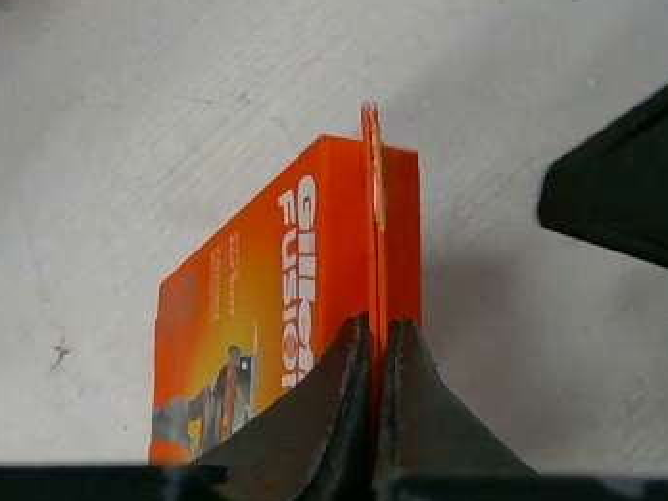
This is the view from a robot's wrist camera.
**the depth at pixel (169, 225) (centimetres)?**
The camera is 33.4 centimeters from pixel (169, 225).

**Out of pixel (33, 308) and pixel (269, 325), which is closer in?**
Pixel (269, 325) is closest.

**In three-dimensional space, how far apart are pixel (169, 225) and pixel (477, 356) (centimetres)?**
roughly 14.3 centimeters

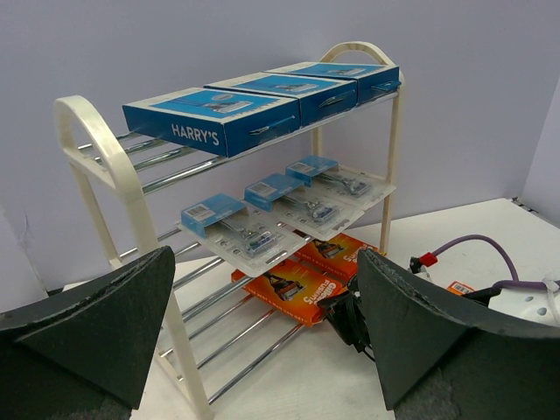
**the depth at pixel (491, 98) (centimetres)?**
The camera is 75.4 centimeters from pixel (491, 98).

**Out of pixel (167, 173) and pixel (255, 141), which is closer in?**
Pixel (255, 141) is closest.

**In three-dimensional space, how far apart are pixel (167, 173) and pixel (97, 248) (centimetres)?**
roughly 22.2 centimeters

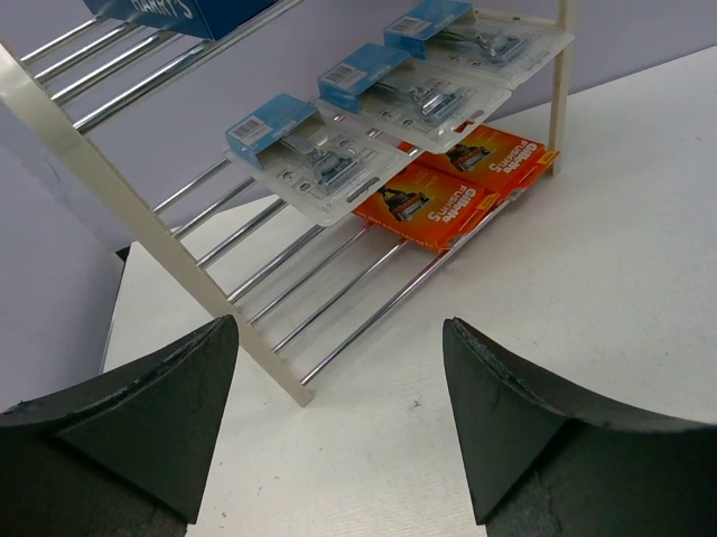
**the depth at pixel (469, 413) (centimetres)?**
The camera is 11.6 centimeters from pixel (469, 413).

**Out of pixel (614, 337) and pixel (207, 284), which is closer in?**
Pixel (207, 284) is closest.

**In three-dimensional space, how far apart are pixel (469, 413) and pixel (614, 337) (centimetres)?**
roughly 39.1 centimeters

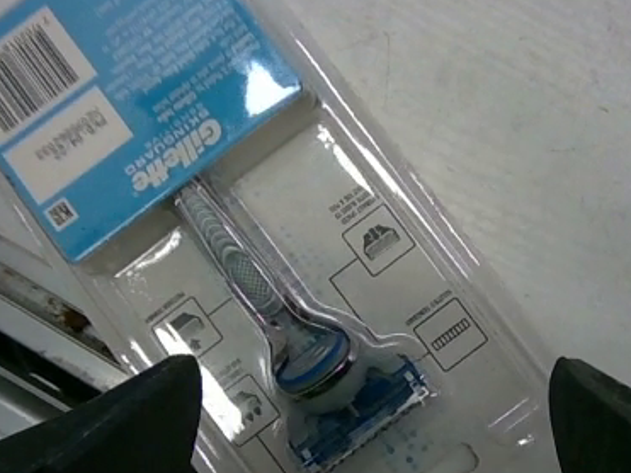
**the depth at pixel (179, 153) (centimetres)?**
The camera is 18.6 centimeters from pixel (179, 153).

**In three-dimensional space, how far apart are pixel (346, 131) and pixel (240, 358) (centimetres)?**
roughly 7.4 centimeters

